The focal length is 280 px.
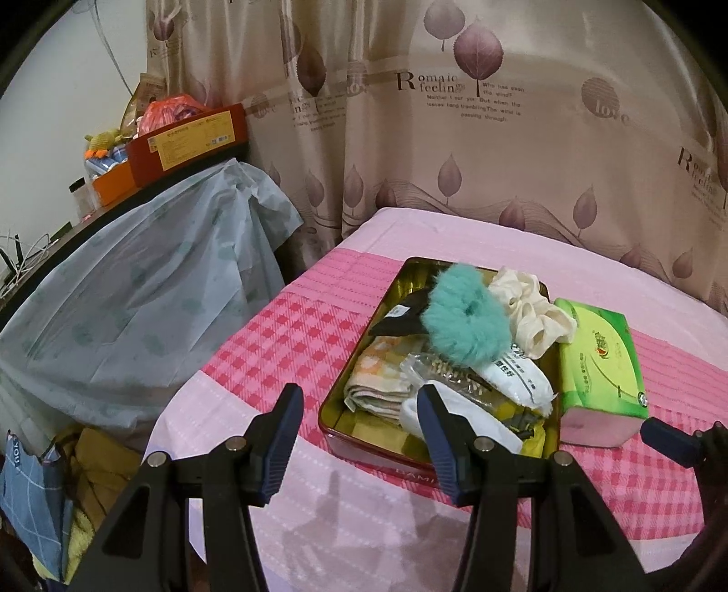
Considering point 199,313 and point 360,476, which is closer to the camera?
point 360,476

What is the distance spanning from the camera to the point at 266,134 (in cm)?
63.5

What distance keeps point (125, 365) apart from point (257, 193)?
0.59 metres

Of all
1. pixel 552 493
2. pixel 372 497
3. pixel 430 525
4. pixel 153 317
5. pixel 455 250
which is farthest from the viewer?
pixel 153 317

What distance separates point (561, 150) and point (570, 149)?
0.061 feet

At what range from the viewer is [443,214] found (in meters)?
0.55

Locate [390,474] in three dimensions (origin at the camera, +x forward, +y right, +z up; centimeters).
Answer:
(18.9, 2.4, -12.5)

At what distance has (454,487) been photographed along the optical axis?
0.205 ft

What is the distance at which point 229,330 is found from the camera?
69.7 centimetres

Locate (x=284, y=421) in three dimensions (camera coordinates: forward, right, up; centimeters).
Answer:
(8.9, -2.6, -3.8)

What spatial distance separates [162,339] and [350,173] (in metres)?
0.59

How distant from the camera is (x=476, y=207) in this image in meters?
0.52

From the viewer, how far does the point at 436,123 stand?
0.44 m

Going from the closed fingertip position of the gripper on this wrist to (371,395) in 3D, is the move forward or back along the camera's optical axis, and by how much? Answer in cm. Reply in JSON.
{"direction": "forward", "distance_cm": 8.4}

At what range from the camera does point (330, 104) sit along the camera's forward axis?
48.6 cm

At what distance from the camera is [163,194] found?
0.49 meters

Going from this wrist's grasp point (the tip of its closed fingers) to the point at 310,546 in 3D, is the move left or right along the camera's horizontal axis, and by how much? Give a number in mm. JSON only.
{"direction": "left", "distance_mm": 35}

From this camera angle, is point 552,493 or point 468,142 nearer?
point 552,493

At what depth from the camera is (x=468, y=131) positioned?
0.42m

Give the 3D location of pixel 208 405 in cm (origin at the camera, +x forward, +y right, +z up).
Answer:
(25.0, -15.8, -9.8)

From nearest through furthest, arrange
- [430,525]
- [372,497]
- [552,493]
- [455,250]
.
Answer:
[552,493]
[430,525]
[372,497]
[455,250]

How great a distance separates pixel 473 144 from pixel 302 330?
46.0 centimetres

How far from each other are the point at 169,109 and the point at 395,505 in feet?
3.05

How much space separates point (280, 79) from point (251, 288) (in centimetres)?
58.9

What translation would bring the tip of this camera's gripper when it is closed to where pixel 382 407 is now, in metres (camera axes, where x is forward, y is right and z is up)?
(0.088, 0.020, -0.043)

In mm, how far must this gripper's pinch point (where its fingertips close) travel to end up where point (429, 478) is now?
108

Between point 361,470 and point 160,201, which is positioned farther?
point 160,201
